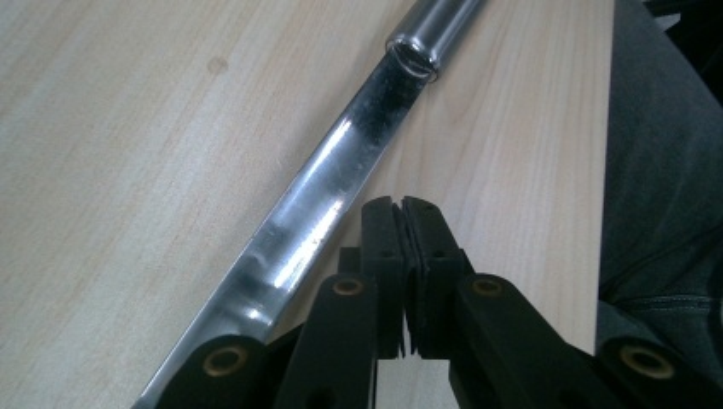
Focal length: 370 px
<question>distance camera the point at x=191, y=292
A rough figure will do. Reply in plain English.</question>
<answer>The point at x=191, y=292 lies at roughly 0.10 metres from the camera.</answer>
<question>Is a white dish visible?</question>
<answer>No.</answer>
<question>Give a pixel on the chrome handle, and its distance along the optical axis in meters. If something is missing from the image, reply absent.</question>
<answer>x=437, y=29, 0.13 metres</answer>
